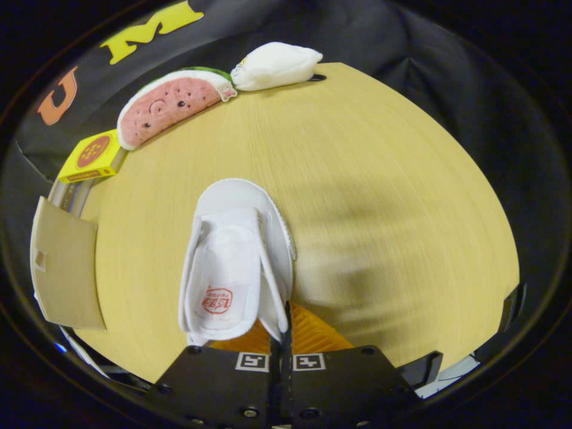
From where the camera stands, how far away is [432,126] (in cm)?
23.9

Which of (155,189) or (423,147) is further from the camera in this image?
(155,189)

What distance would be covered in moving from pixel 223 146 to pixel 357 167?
20.3 centimetres

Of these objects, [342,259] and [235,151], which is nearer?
[342,259]

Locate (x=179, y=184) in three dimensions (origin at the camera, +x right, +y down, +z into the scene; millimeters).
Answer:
(-163, -54, 259)

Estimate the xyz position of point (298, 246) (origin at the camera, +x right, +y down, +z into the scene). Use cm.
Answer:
(1.2, 3.7, 18.9)

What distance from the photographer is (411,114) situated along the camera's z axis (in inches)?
10.03

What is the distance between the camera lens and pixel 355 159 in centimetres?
22.5

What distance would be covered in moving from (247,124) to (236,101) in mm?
126

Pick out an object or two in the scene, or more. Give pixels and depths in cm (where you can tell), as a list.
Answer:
- white cloth slipper (235, 263)
- wooden table (377, 196): 19.9 cm
- box (91, 156)

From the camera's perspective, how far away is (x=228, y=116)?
314mm

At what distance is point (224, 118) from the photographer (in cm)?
31.2

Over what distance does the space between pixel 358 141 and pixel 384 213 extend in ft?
0.412

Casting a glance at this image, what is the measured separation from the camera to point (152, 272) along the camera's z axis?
19.8 centimetres

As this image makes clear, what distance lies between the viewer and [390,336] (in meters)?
0.126

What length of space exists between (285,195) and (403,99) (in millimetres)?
369

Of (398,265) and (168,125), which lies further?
(168,125)

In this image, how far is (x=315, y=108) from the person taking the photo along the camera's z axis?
284 mm
